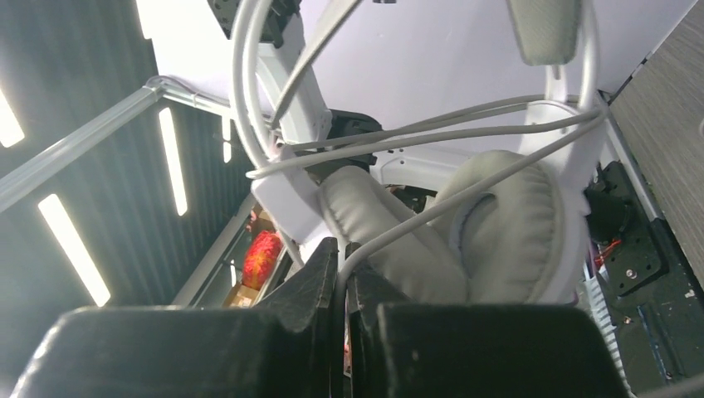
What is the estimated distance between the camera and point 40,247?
220.6 cm

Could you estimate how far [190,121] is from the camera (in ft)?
11.075

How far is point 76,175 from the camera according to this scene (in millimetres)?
2374

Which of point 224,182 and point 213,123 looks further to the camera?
point 224,182

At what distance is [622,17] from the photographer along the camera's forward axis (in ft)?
1.878

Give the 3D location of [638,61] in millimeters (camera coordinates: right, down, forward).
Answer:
(496, -241, 604)

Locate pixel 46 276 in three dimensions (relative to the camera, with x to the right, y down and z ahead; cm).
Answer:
(-195.7, 47.6, 231.1)

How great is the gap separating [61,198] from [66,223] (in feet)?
0.568

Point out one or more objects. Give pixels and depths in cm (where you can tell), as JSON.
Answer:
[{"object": "hanging headphones", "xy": [499, 232], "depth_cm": 18.1}, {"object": "cord", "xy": [415, 221]}]

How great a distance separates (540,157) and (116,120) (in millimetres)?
890

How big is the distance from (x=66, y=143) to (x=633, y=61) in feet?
3.467

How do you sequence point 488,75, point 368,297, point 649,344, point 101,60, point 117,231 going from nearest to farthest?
point 368,297, point 649,344, point 488,75, point 101,60, point 117,231

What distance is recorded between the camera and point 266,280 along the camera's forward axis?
13.346 ft

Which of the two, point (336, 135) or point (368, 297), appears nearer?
point (368, 297)

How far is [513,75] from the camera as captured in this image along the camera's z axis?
67.6 cm

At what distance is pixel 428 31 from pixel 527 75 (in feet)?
0.667

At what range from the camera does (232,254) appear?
14.616 ft

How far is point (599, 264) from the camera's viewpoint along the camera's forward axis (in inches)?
18.71
